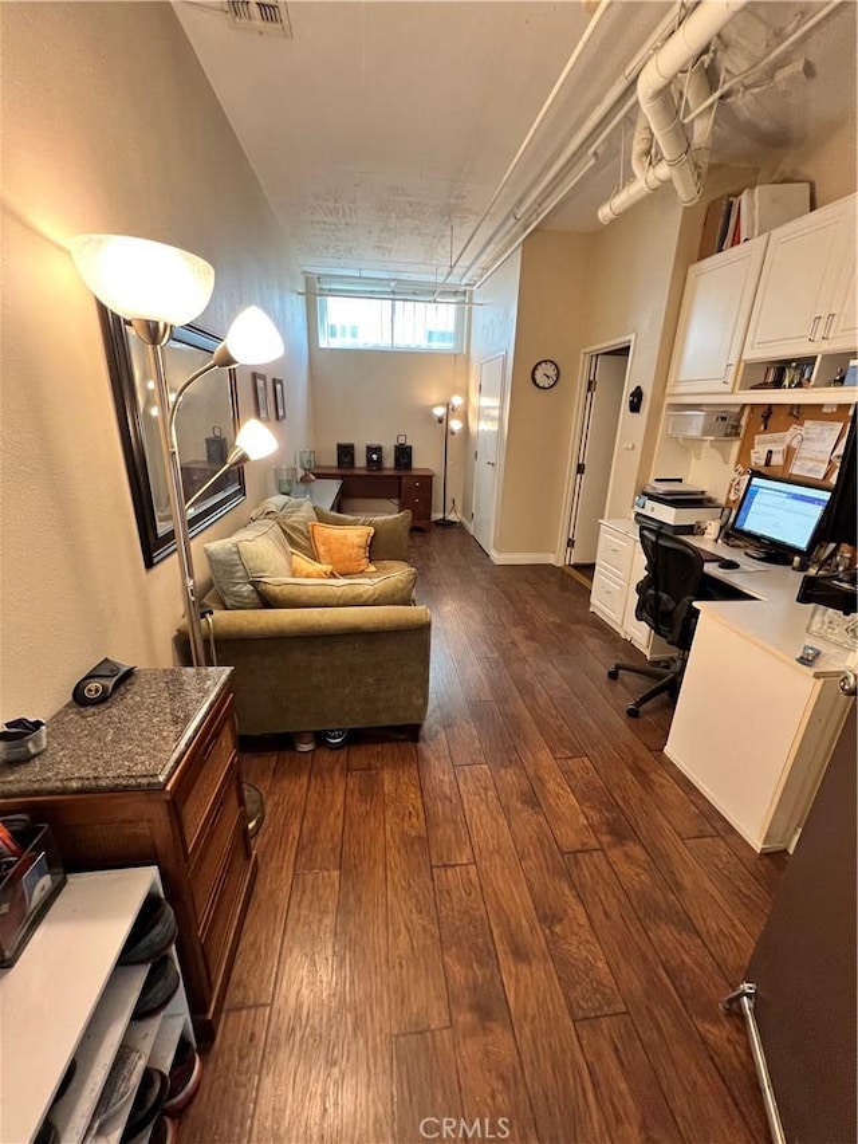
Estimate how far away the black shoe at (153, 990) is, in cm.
95.9
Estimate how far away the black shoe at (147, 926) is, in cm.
93.5
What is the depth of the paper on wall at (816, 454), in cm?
231.8
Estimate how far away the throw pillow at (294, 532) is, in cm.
295.5
